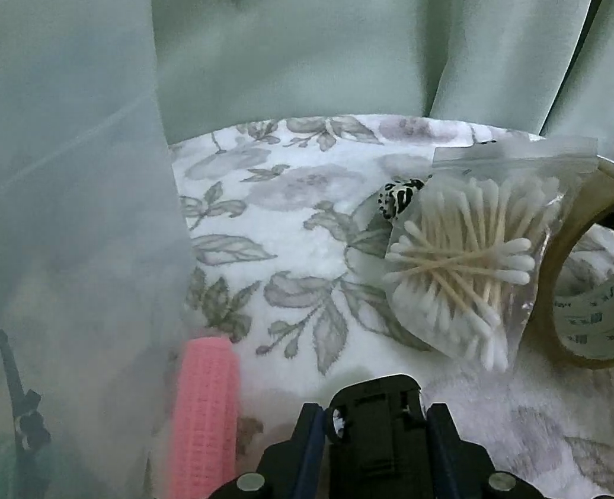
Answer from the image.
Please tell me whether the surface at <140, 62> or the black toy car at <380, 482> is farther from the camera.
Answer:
surface at <140, 62>
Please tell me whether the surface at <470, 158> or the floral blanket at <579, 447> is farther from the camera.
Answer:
surface at <470, 158>
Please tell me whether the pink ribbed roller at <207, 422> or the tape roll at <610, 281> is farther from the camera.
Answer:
tape roll
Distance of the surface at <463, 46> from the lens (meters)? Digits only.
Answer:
0.235
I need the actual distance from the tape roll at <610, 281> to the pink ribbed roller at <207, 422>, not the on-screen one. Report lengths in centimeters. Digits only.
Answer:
21.0
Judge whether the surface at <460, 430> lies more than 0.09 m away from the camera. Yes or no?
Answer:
yes
